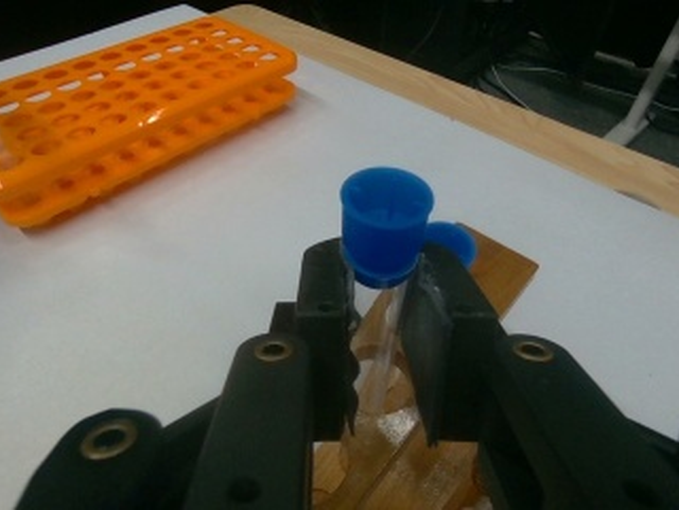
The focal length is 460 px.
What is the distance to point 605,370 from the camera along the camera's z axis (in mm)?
234

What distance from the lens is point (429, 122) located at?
0.390 metres

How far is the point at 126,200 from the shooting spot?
31.7cm

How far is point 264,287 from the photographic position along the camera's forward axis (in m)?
0.267

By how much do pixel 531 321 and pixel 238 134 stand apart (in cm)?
25.9

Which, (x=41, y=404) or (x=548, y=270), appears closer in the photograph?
(x=41, y=404)

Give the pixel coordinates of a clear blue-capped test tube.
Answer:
[385, 241]

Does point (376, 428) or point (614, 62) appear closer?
point (376, 428)

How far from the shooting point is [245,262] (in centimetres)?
28.0

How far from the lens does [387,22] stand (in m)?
1.456

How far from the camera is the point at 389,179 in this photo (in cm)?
8.2

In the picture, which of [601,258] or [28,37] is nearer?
[601,258]

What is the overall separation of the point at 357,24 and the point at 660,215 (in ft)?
4.541

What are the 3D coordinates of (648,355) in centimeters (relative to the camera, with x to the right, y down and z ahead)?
(16.0, 5.2, 24.0)

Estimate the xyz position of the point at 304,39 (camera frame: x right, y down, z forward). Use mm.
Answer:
(-42, -258, 549)

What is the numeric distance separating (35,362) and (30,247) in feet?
0.294

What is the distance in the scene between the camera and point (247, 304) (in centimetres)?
25.8

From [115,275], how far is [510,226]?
0.250 m
